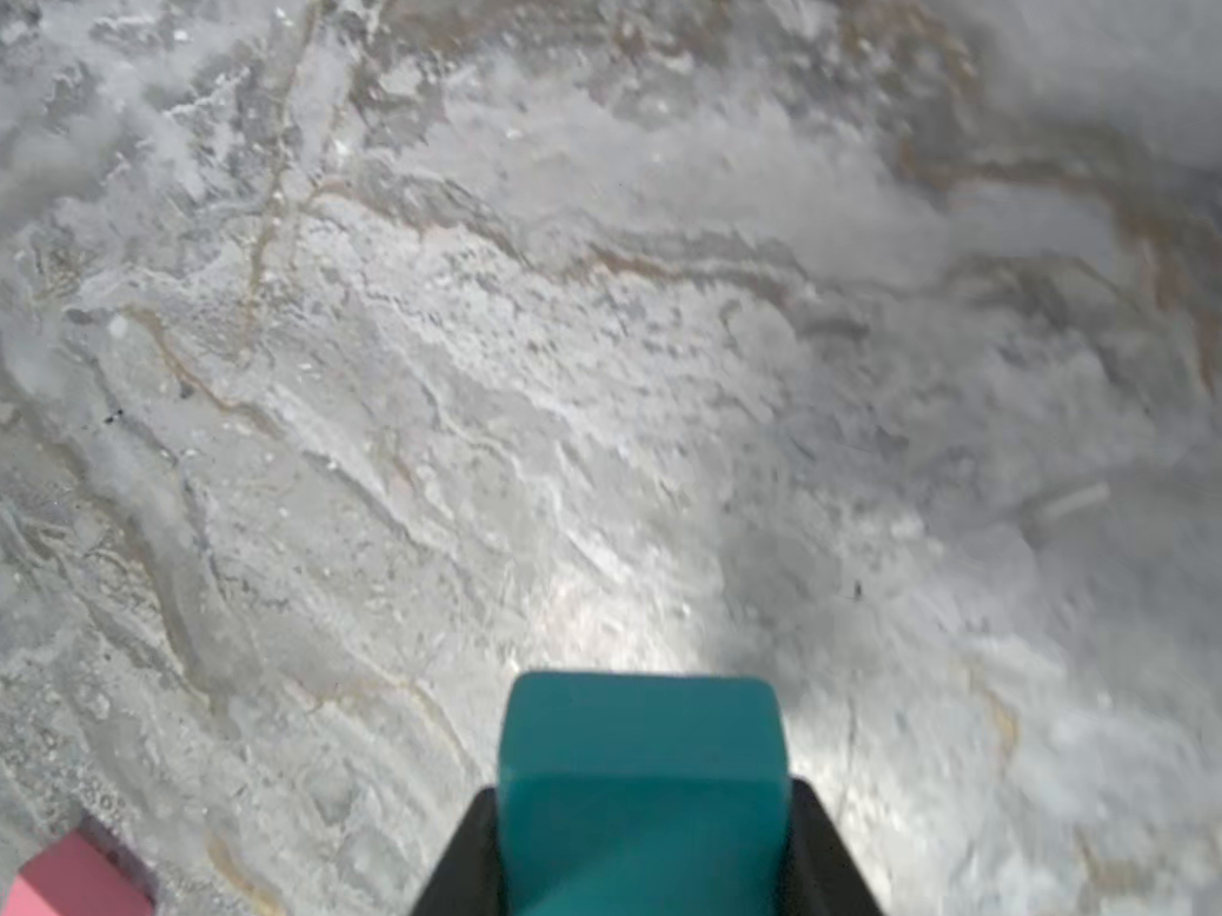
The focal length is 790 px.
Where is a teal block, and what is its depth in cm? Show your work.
Position in the image: (639, 782)
Endpoints: (505, 887), (776, 887)
Size in pixels = 776 − 505 = 271 px
Actual size ≈ 2.7 cm
Distance from the camera = focal length × actual size ÷ size in pixels = 790 × 2.7 ÷ 271 = 7.9 cm
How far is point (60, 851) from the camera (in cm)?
18.5
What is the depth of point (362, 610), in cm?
16.2
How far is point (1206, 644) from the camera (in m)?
0.124
